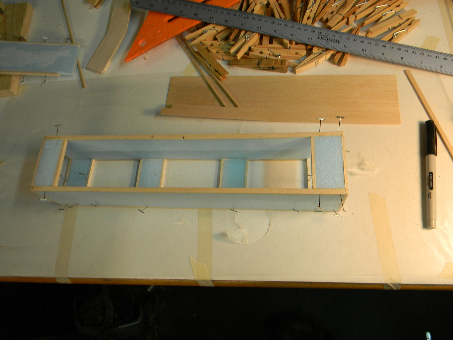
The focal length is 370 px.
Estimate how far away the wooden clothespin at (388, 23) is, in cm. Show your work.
Opposite edges: (366, 35), (416, 11)
True span ≈ 8.0 cm
Apparent span = √((416 - 366)² + (35 - 11)²) = 55 px
Depth = focal length × true span / apparent span = 370 × 8.0 / 55 = 53.8 cm
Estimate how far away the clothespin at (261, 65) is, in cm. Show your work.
Opposite edges: (228, 61), (287, 69)
True span ≈ 8.7 cm
Apparent span = √((287 - 228)² + (69 - 61)²) = 60 px
Depth = focal length × true span / apparent span = 370 × 8.7 / 60 = 53.6 cm
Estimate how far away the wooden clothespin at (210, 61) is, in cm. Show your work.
Opposite edges: (195, 45), (225, 77)
True span ≈ 6.7 cm
Apparent span = √((225 - 195)² + (77 - 45)²) = 44 px
Depth = focal length × true span / apparent span = 370 × 6.7 / 44 = 56.3 cm
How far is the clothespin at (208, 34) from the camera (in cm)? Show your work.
Opposite edges: (189, 44), (226, 26)
True span ≈ 6.3 cm
Apparent span = √((226 - 189)² + (44 - 26)²) = 41 px
Depth = focal length × true span / apparent span = 370 × 6.3 / 41 = 56.9 cm
